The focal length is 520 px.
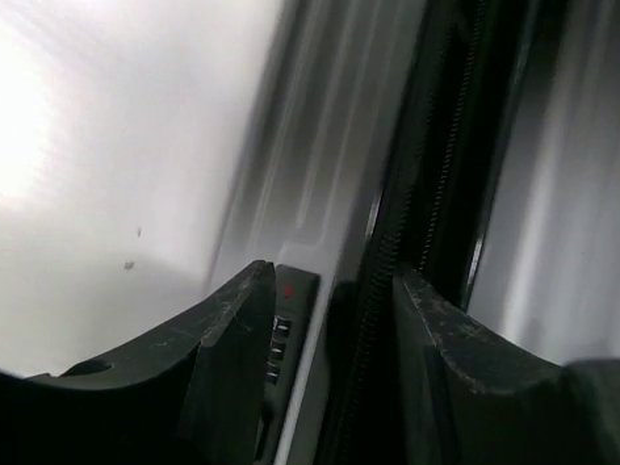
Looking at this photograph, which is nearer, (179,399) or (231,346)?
(179,399)

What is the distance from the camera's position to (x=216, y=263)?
0.761ft

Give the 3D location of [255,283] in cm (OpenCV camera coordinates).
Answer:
(-1.3, 1.2, 12.9)

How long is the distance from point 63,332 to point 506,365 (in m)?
0.174

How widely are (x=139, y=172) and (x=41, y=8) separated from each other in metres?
0.066

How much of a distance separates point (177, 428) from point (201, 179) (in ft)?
0.549

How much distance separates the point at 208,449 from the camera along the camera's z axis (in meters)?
0.081

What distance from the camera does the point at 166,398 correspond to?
6.4 centimetres

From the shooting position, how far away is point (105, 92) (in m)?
0.200

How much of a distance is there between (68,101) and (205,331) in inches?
5.32

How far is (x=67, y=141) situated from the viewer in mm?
194

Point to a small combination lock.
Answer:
(280, 335)

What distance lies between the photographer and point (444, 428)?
5.8 centimetres

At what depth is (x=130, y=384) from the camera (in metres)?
0.067

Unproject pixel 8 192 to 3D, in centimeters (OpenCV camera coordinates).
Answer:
(-10.4, -1.4, 18.5)

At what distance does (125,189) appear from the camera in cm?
20.8

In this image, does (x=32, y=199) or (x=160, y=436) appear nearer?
(x=160, y=436)

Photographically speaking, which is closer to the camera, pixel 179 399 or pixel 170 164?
pixel 179 399
